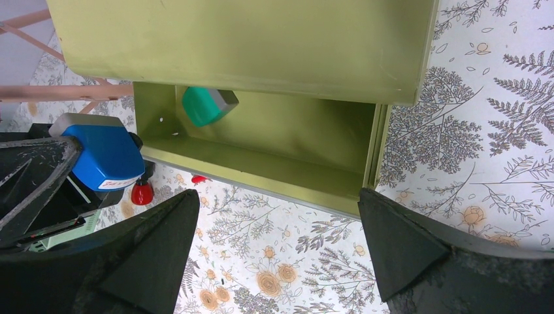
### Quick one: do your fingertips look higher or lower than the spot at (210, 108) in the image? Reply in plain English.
The fingertips are lower in the image.

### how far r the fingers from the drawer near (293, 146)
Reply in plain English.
The gap between the jaw tips and the drawer near (293, 146) is about 12.5 cm.

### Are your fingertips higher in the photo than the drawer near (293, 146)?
No.

